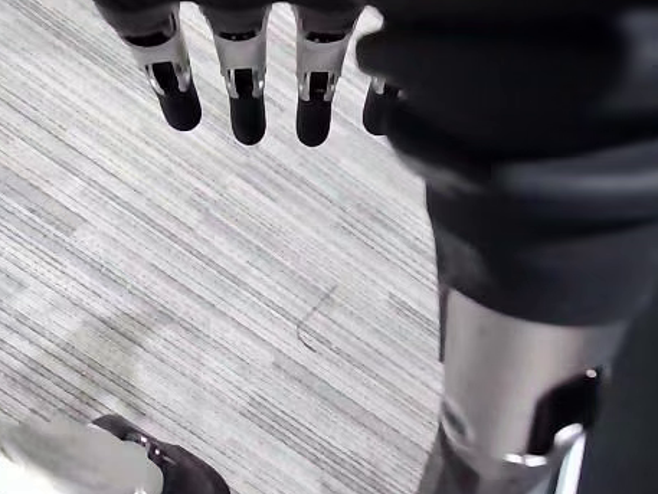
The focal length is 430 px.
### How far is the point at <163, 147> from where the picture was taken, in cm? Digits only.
65.2

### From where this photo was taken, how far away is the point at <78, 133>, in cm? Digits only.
60.8

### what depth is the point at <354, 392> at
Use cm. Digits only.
62.6

